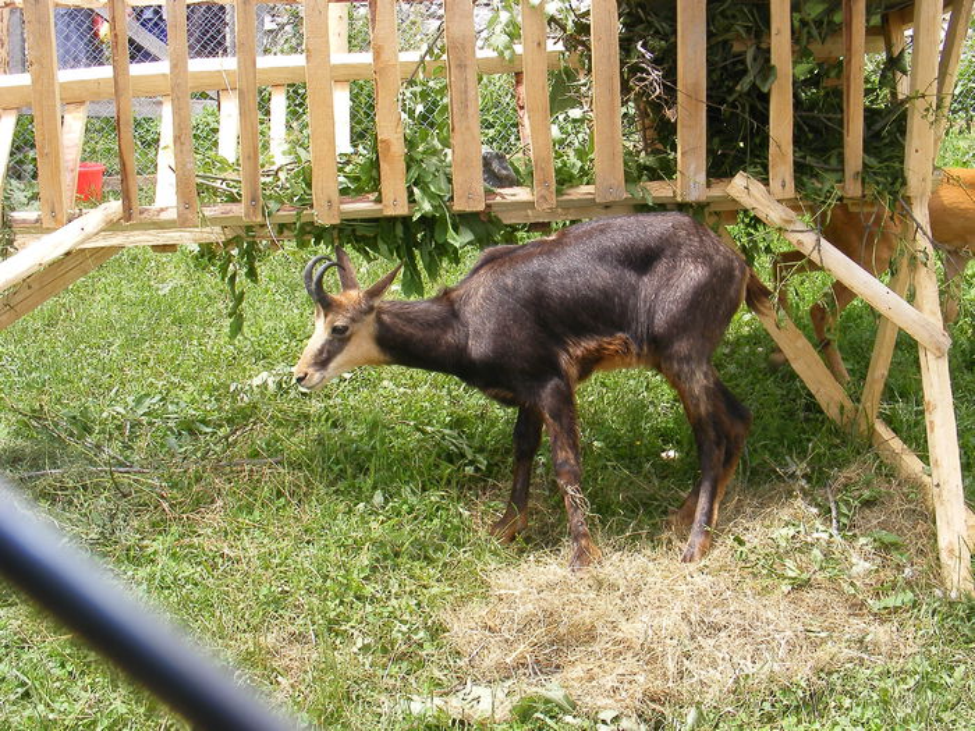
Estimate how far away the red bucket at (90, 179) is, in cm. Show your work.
Edge pixels: (92, 162), (87, 202)
True size ≈ 38.8 cm
Size in pixels = √((92 − 87)² + (202 − 162)²) = 40 px
Focal length ≈ 1100 px
Depth = focal length × true size / size in pixels = 1100 × 38.8 / 40 = 1067.0 cm
